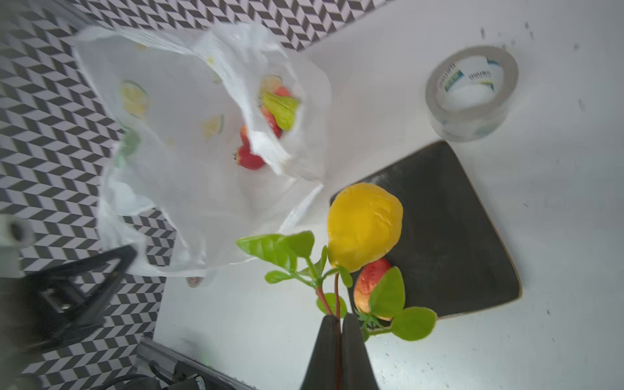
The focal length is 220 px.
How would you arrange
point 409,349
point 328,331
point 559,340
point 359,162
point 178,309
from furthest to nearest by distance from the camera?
point 178,309
point 359,162
point 409,349
point 559,340
point 328,331

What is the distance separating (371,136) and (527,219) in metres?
0.235

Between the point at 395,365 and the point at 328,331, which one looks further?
the point at 395,365

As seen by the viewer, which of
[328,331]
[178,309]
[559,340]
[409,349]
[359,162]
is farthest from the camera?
[178,309]

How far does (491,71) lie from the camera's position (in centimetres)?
27.6

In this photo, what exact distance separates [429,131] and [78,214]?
0.800 meters

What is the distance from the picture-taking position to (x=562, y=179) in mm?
237

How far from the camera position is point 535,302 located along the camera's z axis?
223 millimetres

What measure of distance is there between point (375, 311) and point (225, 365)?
449 mm

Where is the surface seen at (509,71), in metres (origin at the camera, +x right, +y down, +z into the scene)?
(0.207, -0.140, 0.250)

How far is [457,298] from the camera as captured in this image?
250mm

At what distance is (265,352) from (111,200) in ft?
1.033

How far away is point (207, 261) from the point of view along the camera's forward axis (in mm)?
288

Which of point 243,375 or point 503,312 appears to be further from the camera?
point 243,375

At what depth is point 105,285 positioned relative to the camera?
241mm

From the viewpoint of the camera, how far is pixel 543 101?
10.51 inches

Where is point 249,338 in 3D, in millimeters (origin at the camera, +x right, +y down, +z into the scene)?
(-148, 241, 408)

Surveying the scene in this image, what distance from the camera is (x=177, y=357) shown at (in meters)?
0.495

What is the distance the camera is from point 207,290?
0.504m

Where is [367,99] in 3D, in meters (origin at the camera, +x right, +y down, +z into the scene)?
(0.073, -0.176, 0.402)

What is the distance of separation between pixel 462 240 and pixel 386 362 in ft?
0.570

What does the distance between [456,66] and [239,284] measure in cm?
51.5
